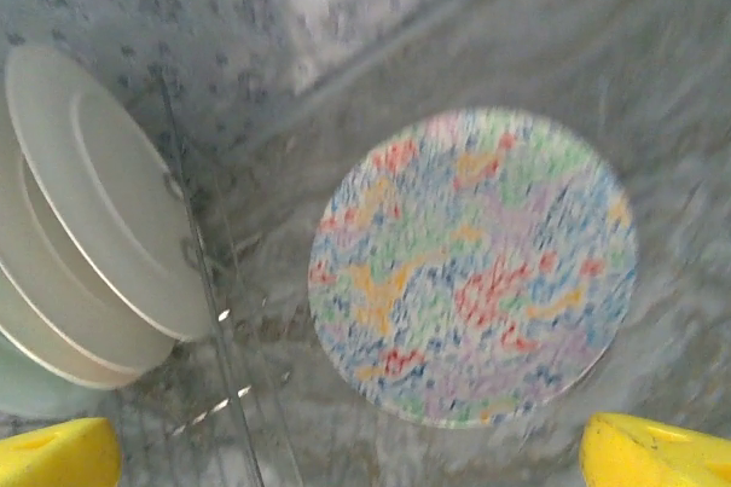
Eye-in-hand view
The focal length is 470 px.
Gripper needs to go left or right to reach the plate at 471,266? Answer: With respect to the fingers, the plate at 471,266 is located on the right.
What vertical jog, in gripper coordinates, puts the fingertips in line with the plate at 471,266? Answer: The up/down offset of the plate at 471,266 from the tool axis, in the end effector's frame, is 8.8 cm down.
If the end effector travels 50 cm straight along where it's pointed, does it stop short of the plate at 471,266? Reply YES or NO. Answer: NO
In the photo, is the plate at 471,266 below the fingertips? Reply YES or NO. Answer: NO.
